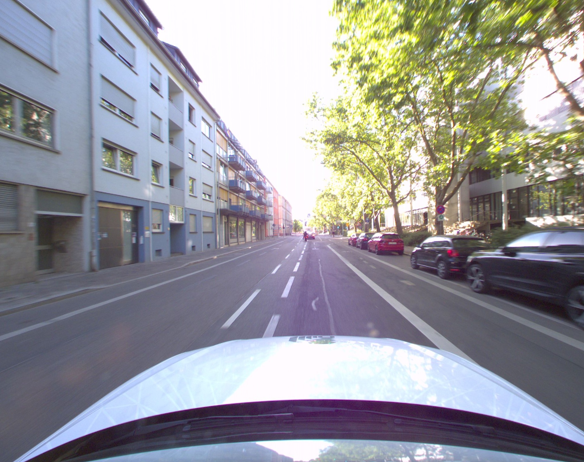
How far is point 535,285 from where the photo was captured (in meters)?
5.04

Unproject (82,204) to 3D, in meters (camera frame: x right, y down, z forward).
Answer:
(-8.41, -1.06, 11.80)

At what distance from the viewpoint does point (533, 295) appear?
5213mm

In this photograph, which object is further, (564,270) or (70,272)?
(70,272)

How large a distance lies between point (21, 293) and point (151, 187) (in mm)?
9393

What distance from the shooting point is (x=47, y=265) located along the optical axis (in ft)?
38.3

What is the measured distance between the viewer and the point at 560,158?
9.67 m

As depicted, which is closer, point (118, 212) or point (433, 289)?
point (433, 289)

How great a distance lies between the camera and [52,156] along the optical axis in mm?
10350

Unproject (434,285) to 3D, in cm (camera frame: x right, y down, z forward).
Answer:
(404, 153, 768)

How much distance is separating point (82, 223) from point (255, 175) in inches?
1223

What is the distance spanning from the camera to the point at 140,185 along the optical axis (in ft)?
50.5

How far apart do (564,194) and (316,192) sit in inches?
2119

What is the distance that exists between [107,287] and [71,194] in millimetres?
4303

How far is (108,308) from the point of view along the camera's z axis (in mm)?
6414

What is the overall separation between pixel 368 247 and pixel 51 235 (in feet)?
65.3

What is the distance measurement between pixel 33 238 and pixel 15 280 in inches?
54.0

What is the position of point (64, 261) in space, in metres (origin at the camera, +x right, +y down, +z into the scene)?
(-9.15, 1.21, 11.87)

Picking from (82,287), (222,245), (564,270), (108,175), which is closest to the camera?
(564,270)

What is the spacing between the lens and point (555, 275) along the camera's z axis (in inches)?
181

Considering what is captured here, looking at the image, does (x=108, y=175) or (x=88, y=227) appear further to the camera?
(x=108, y=175)

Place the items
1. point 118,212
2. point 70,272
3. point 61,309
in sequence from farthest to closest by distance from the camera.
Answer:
1. point 118,212
2. point 70,272
3. point 61,309

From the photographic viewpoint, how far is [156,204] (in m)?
17.0
